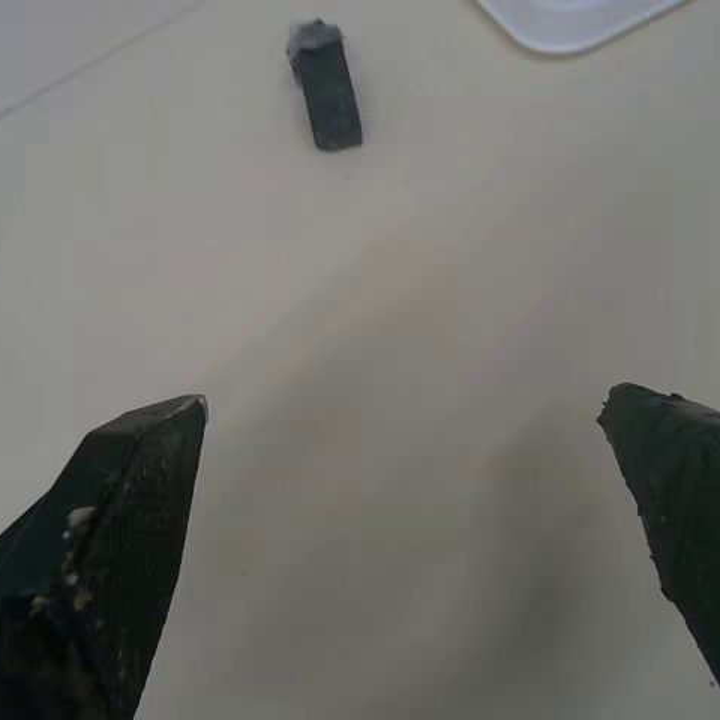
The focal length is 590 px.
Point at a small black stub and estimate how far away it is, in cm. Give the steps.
Position in the image: (317, 48)
Opposite edges: (304, 90), (349, 80)
Span in the image = sqrt((349 - 304)^2 + (90 - 80)^2) = 46 px
True span ≈ 1.3 cm
Depth = focal length * true span / span in the image = 590 * 1.3 / 46 = 16.7 cm
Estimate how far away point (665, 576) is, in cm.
8.1
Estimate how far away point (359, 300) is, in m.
0.15
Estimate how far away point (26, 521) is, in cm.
6.3
